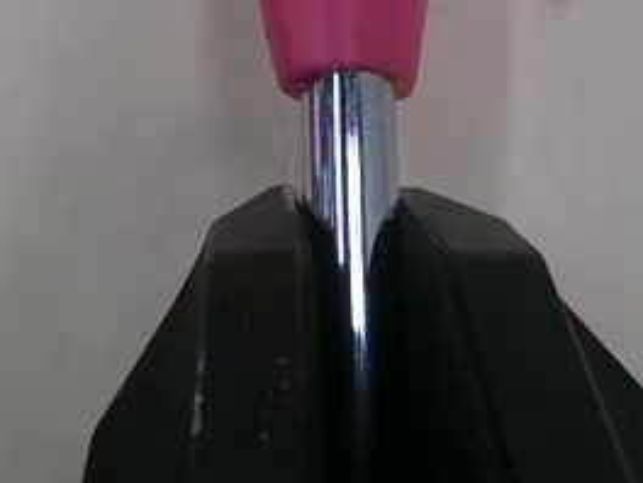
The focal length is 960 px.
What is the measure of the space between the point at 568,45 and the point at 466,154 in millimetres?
22

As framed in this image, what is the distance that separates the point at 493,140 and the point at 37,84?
0.06m

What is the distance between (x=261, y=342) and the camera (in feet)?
0.22

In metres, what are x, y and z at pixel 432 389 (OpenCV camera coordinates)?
(0.008, 0.011, 0.075)

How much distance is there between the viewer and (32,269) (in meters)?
0.12

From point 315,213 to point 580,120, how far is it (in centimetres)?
5.3

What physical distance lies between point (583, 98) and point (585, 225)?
0.059 feet

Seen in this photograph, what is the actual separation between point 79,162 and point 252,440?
0.245 feet

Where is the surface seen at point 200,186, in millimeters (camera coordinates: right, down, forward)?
(-16, -7, 126)

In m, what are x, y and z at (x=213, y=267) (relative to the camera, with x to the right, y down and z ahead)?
(-0.008, 0.002, 0.074)

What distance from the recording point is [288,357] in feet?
0.22

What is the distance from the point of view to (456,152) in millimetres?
128

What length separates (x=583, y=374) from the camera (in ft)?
0.22

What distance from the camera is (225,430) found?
6.3 centimetres

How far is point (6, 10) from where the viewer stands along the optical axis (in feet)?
0.43

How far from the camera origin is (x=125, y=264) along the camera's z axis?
0.406 ft

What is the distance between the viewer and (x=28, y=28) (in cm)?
13.2

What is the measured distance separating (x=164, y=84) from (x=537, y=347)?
0.08 metres
